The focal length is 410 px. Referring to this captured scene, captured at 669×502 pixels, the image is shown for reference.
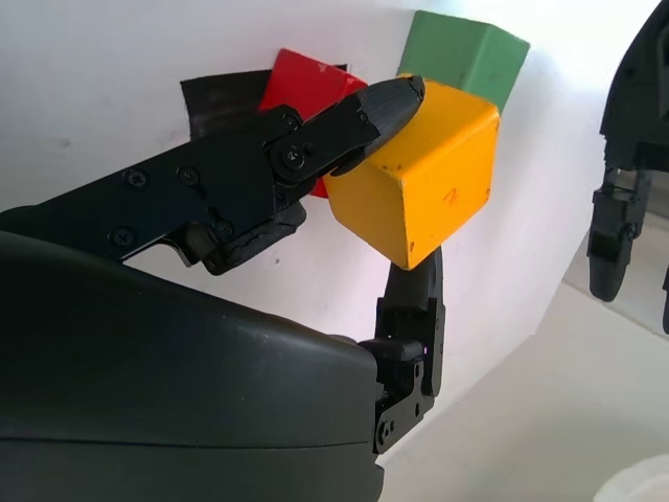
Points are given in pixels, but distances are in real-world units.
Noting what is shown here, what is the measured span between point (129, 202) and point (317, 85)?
10.9cm

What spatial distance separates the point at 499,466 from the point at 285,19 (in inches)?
35.45

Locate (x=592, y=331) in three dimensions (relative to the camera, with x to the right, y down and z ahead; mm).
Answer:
(675, 215, 1106)

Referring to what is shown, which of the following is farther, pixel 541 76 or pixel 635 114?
pixel 541 76

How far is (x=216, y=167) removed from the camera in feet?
0.267

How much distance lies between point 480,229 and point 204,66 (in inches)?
12.43

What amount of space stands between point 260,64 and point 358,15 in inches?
2.18

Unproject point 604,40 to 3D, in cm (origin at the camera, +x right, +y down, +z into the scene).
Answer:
(23.5, -19.0, 36.6)

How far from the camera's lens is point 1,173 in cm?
13.3

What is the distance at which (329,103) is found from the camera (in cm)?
15.6

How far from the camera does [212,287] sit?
219 mm

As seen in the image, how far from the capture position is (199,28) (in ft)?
0.494

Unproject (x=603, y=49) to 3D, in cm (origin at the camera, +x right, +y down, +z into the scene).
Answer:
(23.9, -18.6, 37.4)

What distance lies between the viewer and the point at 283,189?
0.091 metres

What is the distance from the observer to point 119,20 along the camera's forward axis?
5.26 inches

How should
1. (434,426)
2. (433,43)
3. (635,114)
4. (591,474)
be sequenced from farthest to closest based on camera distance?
1. (591,474)
2. (434,426)
3. (635,114)
4. (433,43)

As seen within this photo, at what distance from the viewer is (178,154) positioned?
0.253 ft

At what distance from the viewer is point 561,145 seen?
1.422 ft

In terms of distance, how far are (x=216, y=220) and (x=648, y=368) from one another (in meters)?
1.289

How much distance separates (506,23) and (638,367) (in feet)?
3.613

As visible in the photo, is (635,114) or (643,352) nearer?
(635,114)

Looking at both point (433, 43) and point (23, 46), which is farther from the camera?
point (433, 43)

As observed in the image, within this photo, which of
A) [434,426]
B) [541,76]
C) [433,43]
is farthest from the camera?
[434,426]
